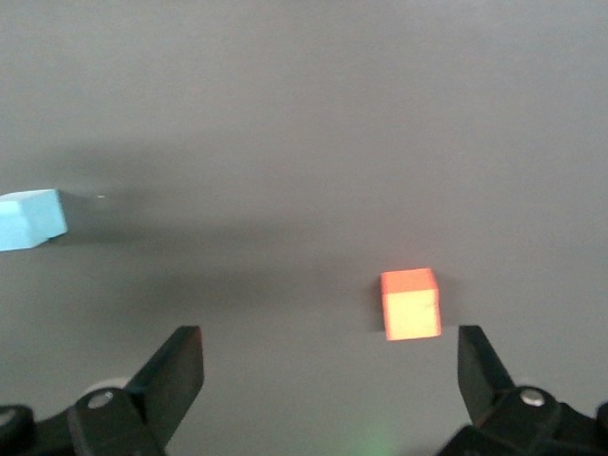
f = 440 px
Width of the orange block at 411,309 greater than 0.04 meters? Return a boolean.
True
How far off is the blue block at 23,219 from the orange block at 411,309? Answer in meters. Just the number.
0.468
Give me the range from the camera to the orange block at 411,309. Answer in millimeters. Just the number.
526
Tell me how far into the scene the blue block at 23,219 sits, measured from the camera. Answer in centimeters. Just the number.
50.3
